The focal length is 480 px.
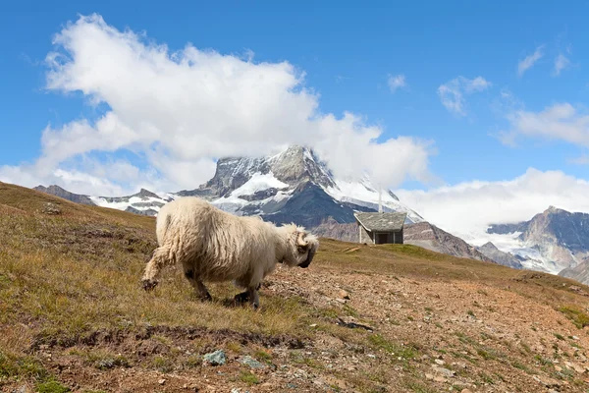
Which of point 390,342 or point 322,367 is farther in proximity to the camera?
point 390,342

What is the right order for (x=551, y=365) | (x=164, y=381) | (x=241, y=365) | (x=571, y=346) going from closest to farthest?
(x=164, y=381)
(x=241, y=365)
(x=551, y=365)
(x=571, y=346)

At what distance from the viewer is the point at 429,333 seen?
1639cm

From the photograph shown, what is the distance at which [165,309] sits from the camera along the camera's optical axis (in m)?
10.4

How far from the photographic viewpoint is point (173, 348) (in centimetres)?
866

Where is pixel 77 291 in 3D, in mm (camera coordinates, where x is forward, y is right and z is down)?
(10383, -4749, 2069)

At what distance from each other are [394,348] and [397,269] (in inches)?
1262

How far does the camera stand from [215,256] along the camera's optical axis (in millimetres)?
12594

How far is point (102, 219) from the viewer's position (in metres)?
26.7

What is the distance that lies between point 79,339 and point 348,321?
888 centimetres

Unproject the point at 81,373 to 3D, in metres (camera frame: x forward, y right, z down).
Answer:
(7.26, -3.25, 2.71)

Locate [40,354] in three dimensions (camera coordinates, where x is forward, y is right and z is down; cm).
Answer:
(750, -400, 248)

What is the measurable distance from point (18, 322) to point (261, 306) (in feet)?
22.2

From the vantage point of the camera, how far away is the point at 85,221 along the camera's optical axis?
21.8 metres

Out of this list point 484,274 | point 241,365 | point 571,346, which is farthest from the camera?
point 484,274

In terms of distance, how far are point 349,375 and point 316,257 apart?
32.5m

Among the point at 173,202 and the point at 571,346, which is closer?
the point at 173,202

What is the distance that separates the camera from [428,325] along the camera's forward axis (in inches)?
690

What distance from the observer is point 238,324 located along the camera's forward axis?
34.8 ft

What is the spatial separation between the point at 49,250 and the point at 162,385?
9.17 meters

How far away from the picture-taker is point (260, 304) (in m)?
14.2

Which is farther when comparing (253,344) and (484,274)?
(484,274)

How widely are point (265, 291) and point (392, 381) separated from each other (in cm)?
729
